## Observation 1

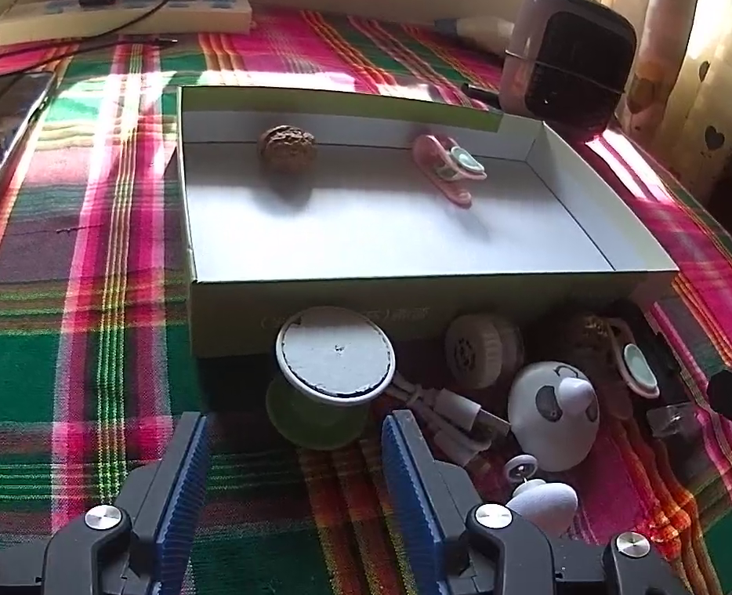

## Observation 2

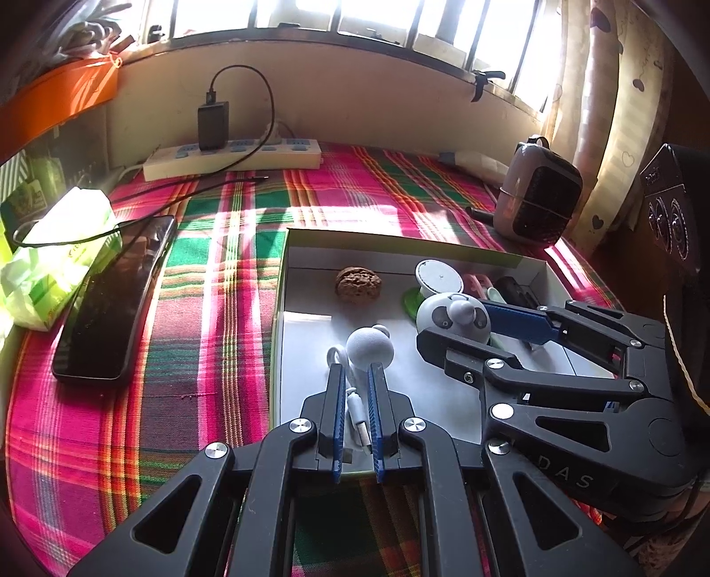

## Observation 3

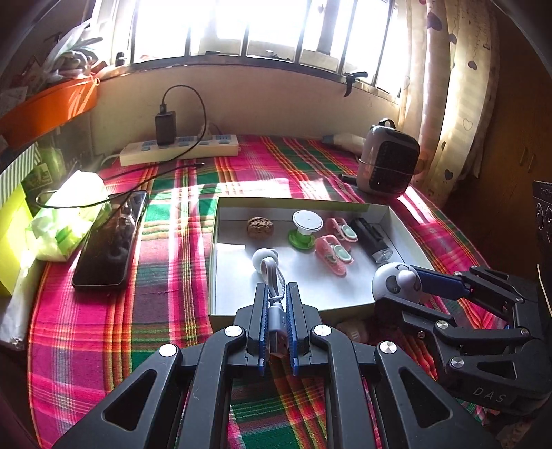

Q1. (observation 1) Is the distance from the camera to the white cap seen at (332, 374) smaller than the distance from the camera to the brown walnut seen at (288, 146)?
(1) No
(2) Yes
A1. 2

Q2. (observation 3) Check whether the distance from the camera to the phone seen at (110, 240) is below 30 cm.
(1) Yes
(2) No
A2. 1

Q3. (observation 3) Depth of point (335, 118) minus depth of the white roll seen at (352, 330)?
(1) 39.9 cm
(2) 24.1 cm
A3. 1

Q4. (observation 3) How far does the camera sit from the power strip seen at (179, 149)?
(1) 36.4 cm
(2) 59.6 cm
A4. 1

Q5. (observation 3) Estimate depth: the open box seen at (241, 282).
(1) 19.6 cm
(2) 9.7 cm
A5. 1

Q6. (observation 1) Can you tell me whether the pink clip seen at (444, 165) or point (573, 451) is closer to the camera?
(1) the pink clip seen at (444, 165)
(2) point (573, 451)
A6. 2

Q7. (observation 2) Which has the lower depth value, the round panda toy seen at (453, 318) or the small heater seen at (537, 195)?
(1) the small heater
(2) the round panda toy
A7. 2

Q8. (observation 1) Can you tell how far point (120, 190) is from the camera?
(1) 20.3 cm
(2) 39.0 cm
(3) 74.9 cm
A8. 1

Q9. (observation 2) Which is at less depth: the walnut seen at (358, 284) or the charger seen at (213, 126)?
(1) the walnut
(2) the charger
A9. 1

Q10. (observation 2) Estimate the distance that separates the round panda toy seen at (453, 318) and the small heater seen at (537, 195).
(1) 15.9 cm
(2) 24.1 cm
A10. 2

